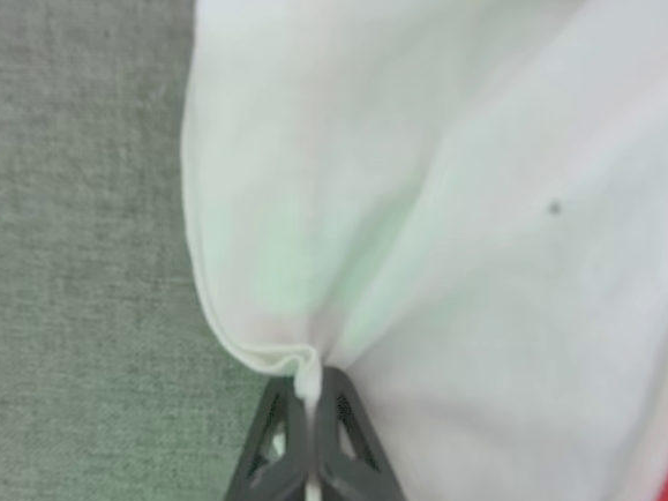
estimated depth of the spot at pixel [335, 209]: 10.8 cm
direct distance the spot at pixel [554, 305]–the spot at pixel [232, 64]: 7.3 cm
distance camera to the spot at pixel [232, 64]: 10.5 cm
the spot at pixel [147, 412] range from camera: 11.1 cm
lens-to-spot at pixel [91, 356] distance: 11.0 cm
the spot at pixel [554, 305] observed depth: 10.3 cm
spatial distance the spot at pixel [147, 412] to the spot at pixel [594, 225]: 9.3 cm
